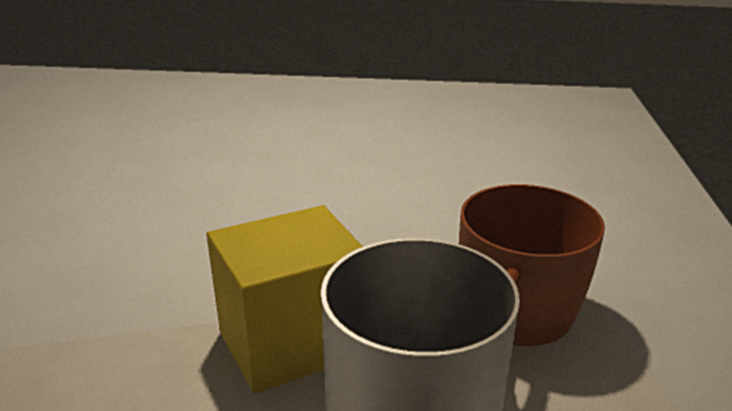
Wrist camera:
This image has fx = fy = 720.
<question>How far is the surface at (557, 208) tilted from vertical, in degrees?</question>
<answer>about 1°</answer>
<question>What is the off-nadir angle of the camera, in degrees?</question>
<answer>about 61°</answer>
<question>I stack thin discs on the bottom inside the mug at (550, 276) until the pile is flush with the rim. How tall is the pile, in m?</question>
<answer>about 0.07 meters</answer>
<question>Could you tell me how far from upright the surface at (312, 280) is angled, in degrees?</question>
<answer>about 0°</answer>
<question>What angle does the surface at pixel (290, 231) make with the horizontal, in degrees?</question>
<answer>about 0°</answer>
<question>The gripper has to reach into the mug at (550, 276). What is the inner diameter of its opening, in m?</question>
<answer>about 0.09 meters</answer>
